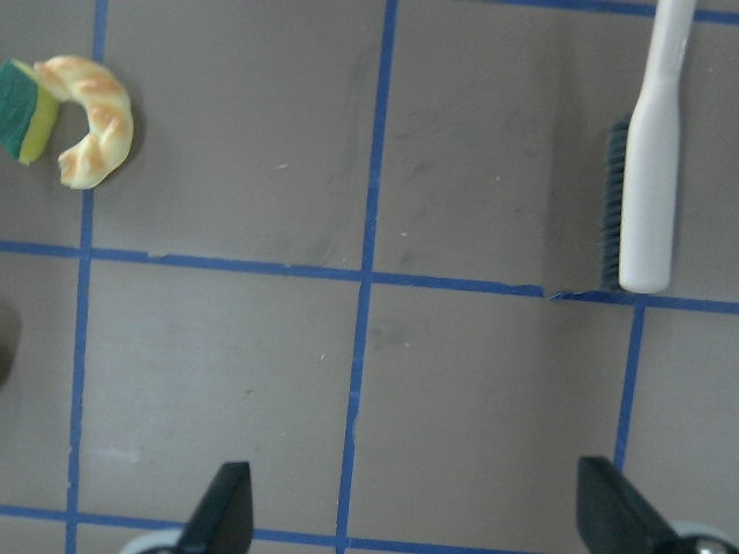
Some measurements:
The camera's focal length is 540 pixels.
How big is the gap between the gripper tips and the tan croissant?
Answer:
0.408 meters.
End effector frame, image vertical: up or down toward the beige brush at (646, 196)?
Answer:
Up.
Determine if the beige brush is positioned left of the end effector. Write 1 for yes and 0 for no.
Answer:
0
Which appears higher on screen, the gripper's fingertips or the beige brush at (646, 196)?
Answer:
The beige brush at (646, 196).
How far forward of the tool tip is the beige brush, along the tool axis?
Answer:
0.252 meters.
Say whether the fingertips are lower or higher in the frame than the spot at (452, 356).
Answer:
Lower.
